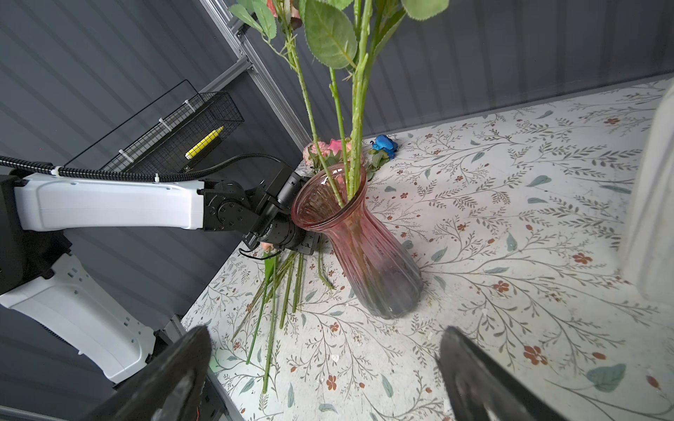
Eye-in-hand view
**Question:** Could you estimate how far point <165, 271> is from the camera in cm? Just the number.
**Answer:** 69.6

**Question:** Depth-wise, point <174, 318> or point <389, 186>: which comes first?
**Answer:** point <389, 186>

**Question:** ok so point <532, 184> and point <199, 79>, which one is further away from the camera in this shot
**Answer:** point <199, 79>

**Question:** How far away does point <88, 264> sit from the point where this was shot in cm? Just the number.
**Answer:** 58.2

**Question:** What distance is point <153, 233> from the camera at in cm? Just the number.
**Answer:** 67.0

**Question:** Based on this photo, what's the distance between point <389, 186> and point <174, 318> in cm? Just the number.
**Answer:** 71.0

